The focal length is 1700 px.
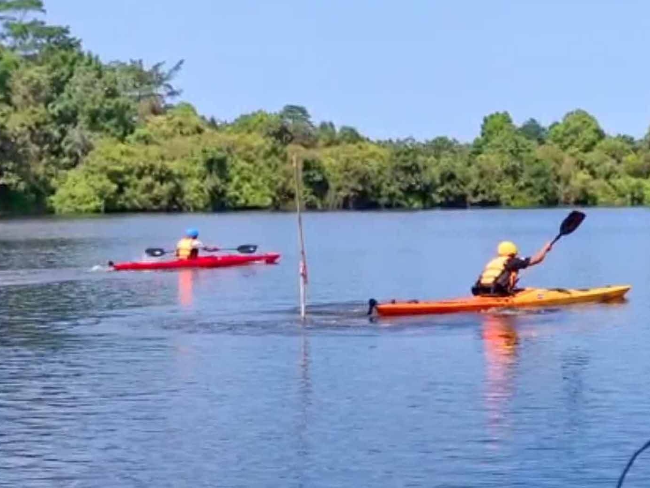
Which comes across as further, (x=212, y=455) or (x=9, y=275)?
(x=9, y=275)

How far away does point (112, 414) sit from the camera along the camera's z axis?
2260 cm

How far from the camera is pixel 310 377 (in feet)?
84.5

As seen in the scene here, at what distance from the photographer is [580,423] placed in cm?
2118

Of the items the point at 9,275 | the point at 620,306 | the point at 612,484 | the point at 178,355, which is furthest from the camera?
the point at 9,275

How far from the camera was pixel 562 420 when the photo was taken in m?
21.4

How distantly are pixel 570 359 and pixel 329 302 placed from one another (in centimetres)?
1158

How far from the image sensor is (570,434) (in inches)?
803

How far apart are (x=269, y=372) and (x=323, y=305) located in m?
10.9

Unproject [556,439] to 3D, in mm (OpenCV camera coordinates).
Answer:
(2741, 2311, 20122)

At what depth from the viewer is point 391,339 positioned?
99.0 feet

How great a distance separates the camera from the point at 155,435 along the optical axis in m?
20.9

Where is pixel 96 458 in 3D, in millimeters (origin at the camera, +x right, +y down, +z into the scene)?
(-2628, 2469, 19565)

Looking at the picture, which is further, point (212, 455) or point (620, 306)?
point (620, 306)

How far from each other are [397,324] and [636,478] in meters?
14.3

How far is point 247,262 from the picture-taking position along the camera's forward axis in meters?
53.4

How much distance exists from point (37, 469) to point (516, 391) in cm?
775

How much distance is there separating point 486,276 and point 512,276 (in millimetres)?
505

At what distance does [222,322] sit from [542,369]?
32.6ft

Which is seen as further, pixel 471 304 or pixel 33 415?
pixel 471 304

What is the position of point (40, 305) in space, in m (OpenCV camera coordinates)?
(-6.51, 1.41, 38.98)

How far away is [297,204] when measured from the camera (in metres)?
35.0

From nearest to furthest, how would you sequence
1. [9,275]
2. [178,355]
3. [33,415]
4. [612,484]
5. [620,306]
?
[612,484], [33,415], [178,355], [620,306], [9,275]
